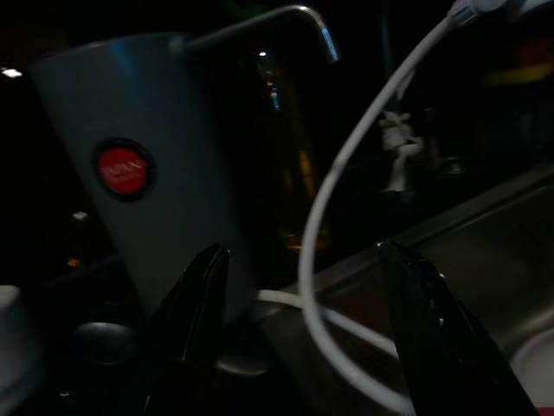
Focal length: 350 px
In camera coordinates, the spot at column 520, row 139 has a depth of 52cm.
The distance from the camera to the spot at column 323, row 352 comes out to 25cm.
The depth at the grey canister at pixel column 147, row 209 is 26cm.
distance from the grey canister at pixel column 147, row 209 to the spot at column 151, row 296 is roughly 8cm
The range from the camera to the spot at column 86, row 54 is 22cm.
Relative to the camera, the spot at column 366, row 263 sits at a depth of 40cm.
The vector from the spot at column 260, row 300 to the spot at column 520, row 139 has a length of 45cm.
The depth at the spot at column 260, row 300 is 34cm.
